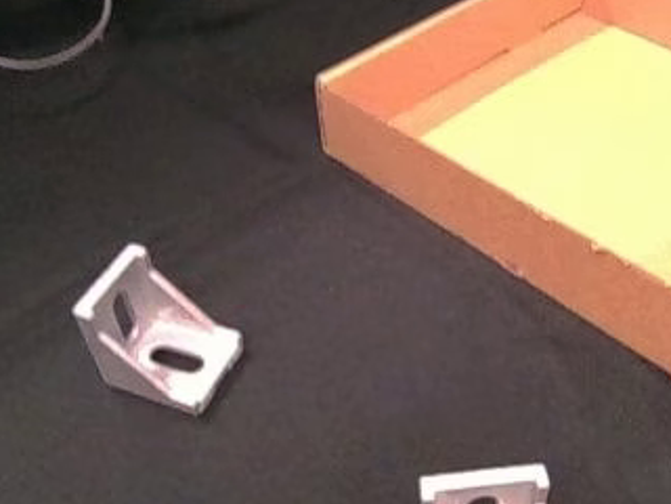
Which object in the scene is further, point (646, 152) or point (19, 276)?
point (646, 152)

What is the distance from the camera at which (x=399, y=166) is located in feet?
1.172

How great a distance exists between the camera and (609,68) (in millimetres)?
437

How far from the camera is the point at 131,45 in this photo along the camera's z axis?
1.572 feet

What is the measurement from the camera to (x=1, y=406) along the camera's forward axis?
300 millimetres

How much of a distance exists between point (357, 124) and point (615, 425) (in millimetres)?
168

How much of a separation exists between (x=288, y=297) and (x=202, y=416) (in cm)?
6.3

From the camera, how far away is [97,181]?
1.283 feet

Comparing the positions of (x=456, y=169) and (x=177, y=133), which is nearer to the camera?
(x=456, y=169)

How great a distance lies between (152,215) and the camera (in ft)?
1.220

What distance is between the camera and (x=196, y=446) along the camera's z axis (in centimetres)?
28.3

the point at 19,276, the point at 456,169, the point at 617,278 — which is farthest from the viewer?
the point at 19,276

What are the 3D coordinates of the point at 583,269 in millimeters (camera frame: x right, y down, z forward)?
(92, 7, 300)

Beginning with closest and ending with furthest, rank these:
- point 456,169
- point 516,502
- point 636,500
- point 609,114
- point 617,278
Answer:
point 516,502
point 636,500
point 617,278
point 456,169
point 609,114

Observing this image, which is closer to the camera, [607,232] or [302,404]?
[302,404]

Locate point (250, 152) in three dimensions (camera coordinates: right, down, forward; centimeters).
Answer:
(-4.0, -4.8, 40.2)

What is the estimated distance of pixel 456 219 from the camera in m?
0.345

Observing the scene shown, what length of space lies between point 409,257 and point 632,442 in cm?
11.7

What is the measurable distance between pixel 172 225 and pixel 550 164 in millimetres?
174

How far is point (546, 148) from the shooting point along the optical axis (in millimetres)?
389

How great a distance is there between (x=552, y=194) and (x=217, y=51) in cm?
21.3

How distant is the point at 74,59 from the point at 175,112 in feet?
0.271

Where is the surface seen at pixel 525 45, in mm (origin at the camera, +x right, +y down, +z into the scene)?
(106, -115, 457)
